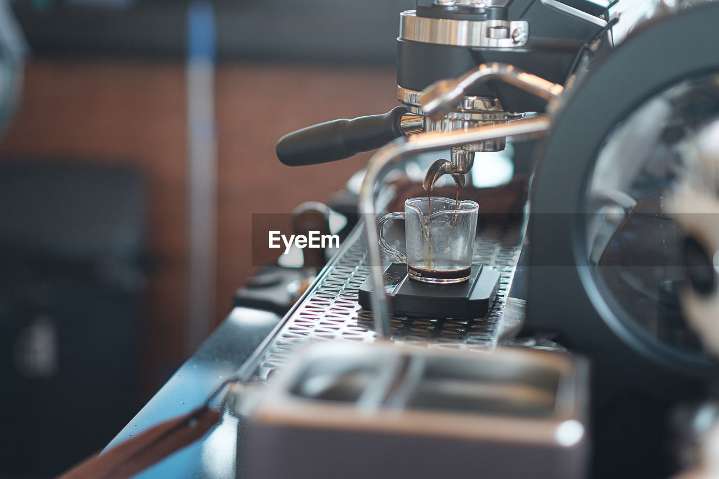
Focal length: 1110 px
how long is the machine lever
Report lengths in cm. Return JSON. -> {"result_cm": 13.1}
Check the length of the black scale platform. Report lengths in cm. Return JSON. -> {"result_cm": 11.4}
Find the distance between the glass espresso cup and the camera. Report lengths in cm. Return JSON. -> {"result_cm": 95.6}
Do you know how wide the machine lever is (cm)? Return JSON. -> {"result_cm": 3.4}
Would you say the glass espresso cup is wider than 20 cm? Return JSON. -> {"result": false}
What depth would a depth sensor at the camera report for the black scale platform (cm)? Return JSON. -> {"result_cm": 92.8}
